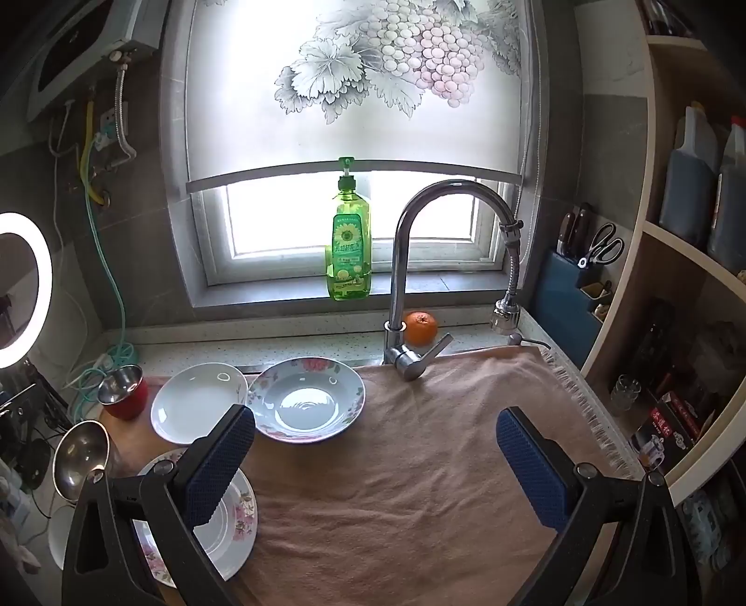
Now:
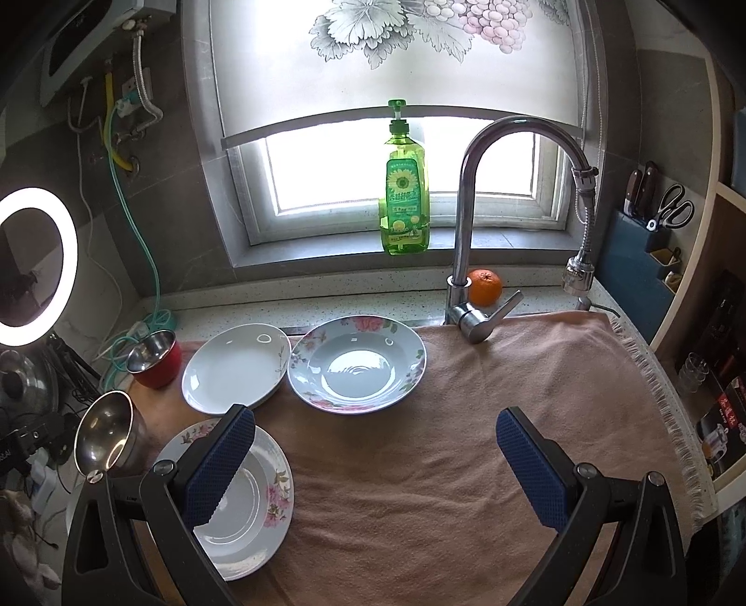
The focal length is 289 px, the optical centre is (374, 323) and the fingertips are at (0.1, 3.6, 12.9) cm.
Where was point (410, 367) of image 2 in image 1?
[351, 402]
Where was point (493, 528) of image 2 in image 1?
[431, 536]
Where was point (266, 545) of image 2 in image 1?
[237, 556]
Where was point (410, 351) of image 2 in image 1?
[352, 388]
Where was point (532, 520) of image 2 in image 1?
[466, 529]
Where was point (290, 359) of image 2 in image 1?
[247, 396]
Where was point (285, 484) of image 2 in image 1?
[249, 503]
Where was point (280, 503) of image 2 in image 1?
[246, 519]
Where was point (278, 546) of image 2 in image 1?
[247, 557]
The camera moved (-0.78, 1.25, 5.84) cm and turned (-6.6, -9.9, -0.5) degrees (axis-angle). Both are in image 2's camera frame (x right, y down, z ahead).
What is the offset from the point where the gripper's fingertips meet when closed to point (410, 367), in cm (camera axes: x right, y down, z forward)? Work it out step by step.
In image 1: (351, 402)
Lens distortion: small
Without the rotation = (351, 402) rotated by (6.6, 9.9, 0.5) degrees = (401, 367)
Disparity in x = 401 - 410 = -9 px, too small to triangulate
Depth by eye: about 36.3 cm
Right of the camera = (x - centre x) * depth / focal length = (410 - 374) * 36.3 / 289 = 4.5 cm
Down from the camera = (y - centre y) * depth / focal length = (367 - 323) * 36.3 / 289 = 5.5 cm
From the fingertips = (right, down, depth) - fingertips = (4.5, 5.5, 36.3) - (0.1, 3.6, 12.9) = (4.4, 1.9, 23.4) cm
Between the fingers? no
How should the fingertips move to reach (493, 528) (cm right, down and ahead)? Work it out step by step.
In image 1: (431, 536)
Lens distortion: large, but it mostly cancels out here
Without the rotation = (431, 536) rotated by (6.6, 9.9, 0.5) degrees = (477, 498)
Disparity in y = 498 - 528 = -30 px
Pixels from centre = 498 - 323 = 175 px
Depth = (focal length * move down - pixels from centre * move ahead) / disparity = (289 * 1.25 - 175 * 5.84) / (-30) = (361.25 - 1022) / (-30) = -660.75 / (-30) = 22.0 cm
Right of the camera: about 12.2 cm
Down from the camera: about 20.9 cm
From the fingertips = (right, down, depth) - fingertips = (12.2, 20.9, 22.0) - (0.1, 3.6, 12.9) = (12.1, 17.3, 9.1) cm
Between the fingers? no
